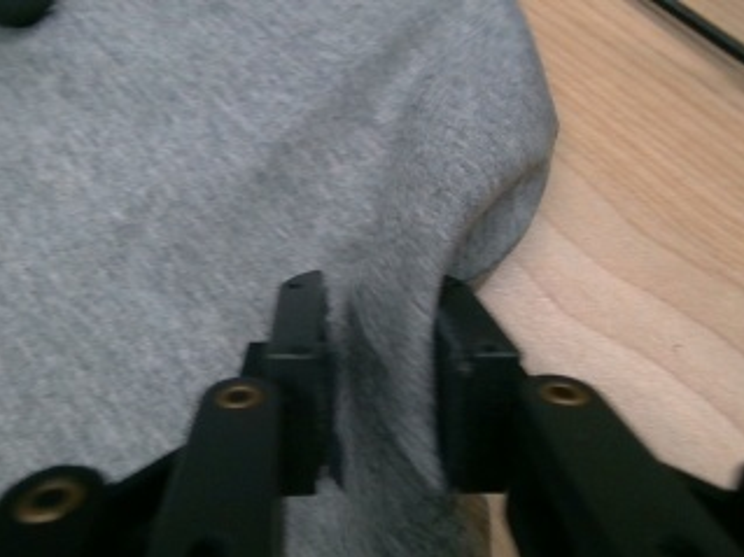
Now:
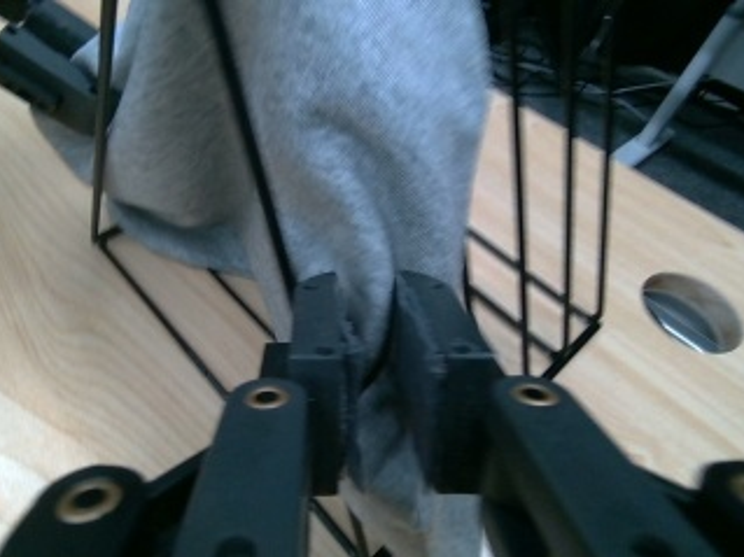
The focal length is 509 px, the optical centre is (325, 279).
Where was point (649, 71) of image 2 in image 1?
out of view
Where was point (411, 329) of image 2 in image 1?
on the gripper
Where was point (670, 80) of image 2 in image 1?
out of view
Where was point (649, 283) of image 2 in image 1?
out of view
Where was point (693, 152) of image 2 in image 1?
out of view
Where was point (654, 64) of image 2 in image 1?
out of view
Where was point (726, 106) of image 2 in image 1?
out of view
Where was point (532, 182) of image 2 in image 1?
out of view
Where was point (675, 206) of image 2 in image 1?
out of view
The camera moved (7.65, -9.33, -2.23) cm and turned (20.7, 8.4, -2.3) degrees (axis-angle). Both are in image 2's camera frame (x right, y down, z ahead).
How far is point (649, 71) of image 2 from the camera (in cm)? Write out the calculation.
Match in image 1: out of view, so can't triangulate
Depth ≈ 171.7 cm
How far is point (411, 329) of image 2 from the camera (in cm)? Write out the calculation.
Match in image 1: it moves with the camera, so can't triangulate
Depth ≈ 8.8 cm
